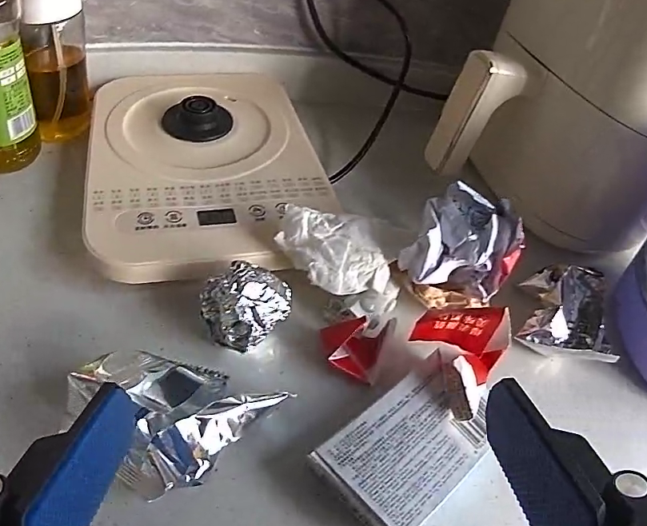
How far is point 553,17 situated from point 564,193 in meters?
0.140

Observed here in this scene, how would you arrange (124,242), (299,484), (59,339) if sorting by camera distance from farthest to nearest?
(124,242)
(59,339)
(299,484)

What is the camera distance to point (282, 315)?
0.870ft

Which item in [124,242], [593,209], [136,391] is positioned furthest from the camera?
[593,209]

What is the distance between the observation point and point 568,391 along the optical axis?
30.3cm

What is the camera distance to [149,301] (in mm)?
282

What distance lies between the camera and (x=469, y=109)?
352 millimetres

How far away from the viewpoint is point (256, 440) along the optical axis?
0.793 feet

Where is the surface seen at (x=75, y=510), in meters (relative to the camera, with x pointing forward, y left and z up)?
(0.076, 0.046, -0.047)

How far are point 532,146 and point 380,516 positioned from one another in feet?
0.988

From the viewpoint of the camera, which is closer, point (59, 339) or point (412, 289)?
point (59, 339)

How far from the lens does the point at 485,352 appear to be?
27.1 cm

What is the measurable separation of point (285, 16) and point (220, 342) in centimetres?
31.0

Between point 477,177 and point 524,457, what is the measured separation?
39.1cm

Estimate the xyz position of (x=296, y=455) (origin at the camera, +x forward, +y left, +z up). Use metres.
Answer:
(0.241, 0.014, -0.099)

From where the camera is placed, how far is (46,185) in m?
0.326

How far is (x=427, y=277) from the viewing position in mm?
277

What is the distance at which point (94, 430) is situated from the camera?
0.294 ft

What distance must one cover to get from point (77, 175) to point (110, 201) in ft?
0.252

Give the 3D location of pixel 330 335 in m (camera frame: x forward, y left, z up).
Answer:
(0.280, -0.004, -0.041)

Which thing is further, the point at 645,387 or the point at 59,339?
the point at 645,387

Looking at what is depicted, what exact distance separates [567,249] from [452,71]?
0.760ft

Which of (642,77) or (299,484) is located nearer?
(299,484)
